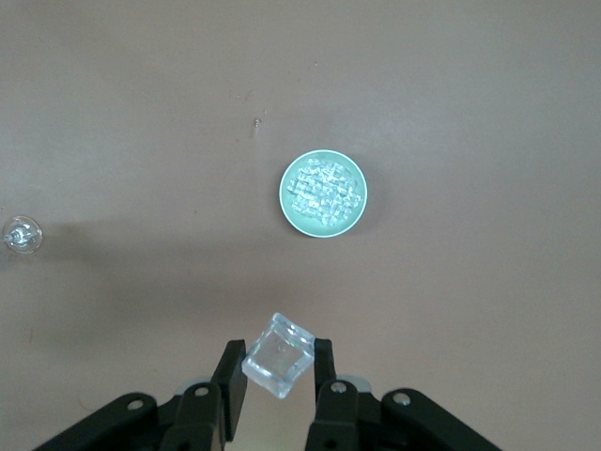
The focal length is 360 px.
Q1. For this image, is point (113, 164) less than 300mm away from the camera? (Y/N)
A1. N

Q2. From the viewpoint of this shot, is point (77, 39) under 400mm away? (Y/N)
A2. N

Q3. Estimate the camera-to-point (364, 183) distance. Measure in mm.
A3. Approximately 555mm

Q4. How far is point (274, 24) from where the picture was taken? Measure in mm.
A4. Approximately 578mm

